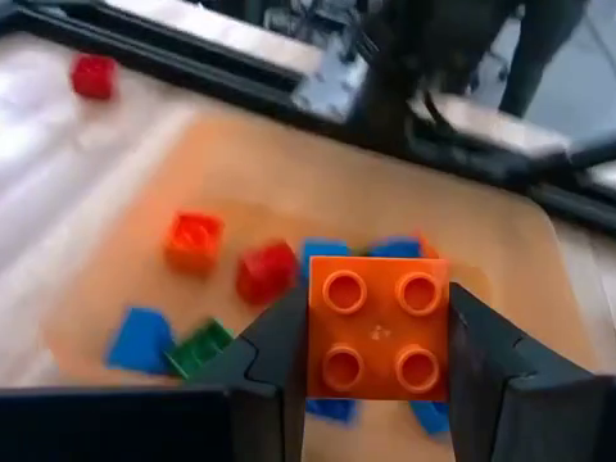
Estimate the camera's range to the orange four-stud brick seen at <376, 326>. In cm, please.
Answer: 9.0 cm.
Find the real distance, not the image one, between the spot at <172, 358> and the translucent orange tray seen at <480, 220>. In cm, please.
Answer: 23.1 cm.
Work out which of the spot at <62, 289> and the translucent orange tray seen at <480, 220> is closer to the camera.
Answer: The spot at <62, 289>.
Estimate depth: the spot at <158, 146>. In cm, please.
Answer: 35.8 cm.
State how much farther from the camera the spot at <275, 235> is than the spot at <204, 253>. In cm, please.
Answer: 4.8 cm.
Straight-line distance, the spot at <62, 289> to the orange four-stud brick seen at <376, 326>? In cm, please.
Answer: 22.8 cm.
